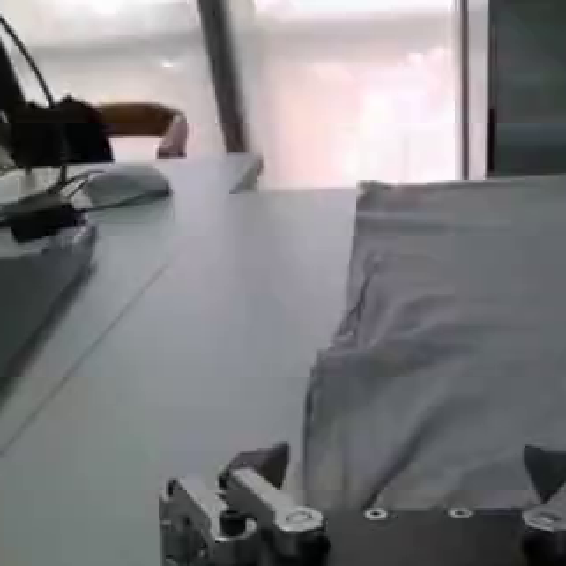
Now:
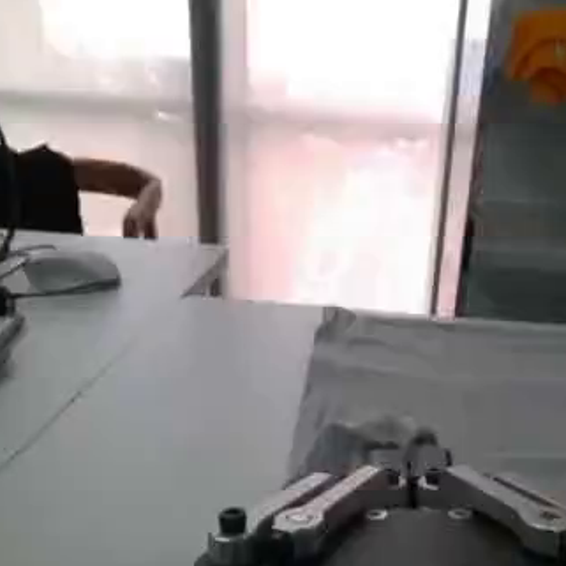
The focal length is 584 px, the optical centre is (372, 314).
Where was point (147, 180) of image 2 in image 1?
[170, 116]
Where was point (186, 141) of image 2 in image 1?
[201, 72]
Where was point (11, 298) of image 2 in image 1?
[78, 213]
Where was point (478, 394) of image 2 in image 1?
[512, 231]
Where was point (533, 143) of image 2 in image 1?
[548, 17]
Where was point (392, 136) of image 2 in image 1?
[403, 35]
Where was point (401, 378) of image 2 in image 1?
[439, 228]
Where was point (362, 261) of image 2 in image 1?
[389, 169]
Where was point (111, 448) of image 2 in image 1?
[198, 304]
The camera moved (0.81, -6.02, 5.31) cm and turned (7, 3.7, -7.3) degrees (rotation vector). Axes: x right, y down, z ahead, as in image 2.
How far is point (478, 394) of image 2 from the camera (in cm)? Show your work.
In image 1: (512, 231)
Lens distortion: small
Without the rotation = (512, 231) rotated by (-7, -3.7, 7.3) degrees = (476, 319)
Shift in y = 319 - 394 = -75 px
Pixels from centre = 319 - 314 = 5 px
Depth = (focal length * move down - pixels from centre * move ahead) / shift = (584 * (-6.02) - 5 * 5.31) / (-75) = (-3515.68 - 26.55) / (-75) = -3542.23 / (-75) = 47.2 cm
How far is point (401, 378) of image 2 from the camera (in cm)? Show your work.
In image 1: (439, 228)
Lens distortion: small
Without the rotation = (439, 228) rotated by (-7, -3.7, 7.3) degrees = (406, 307)
Shift in y = 307 - 378 = -71 px
Pixels from centre = 307 - 314 = -7 px
Depth = (focal length * move down - pixels from centre * move ahead) / shift = (584 * (-6.02) - (-7) * 5.31) / (-71) = (-3515.68 - (-37.17)) / (-71) = -3478.51 / (-71) = 49.0 cm
